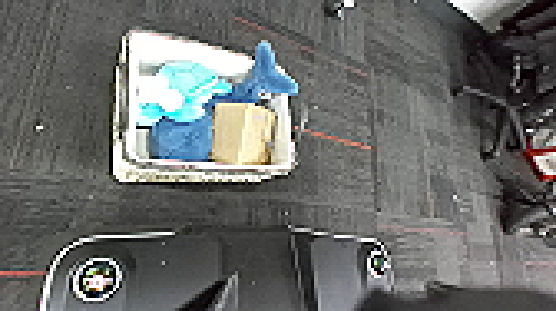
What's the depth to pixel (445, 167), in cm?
I'd say 145.6 centimetres.
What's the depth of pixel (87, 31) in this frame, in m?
Maybe 0.707 metres.
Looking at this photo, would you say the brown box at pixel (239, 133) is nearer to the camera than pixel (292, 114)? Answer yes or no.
yes
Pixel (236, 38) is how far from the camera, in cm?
Pixel (236, 38) sits about 94.5 centimetres away.
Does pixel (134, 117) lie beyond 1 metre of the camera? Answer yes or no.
no
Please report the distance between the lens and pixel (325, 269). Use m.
Depth: 0.601 metres.
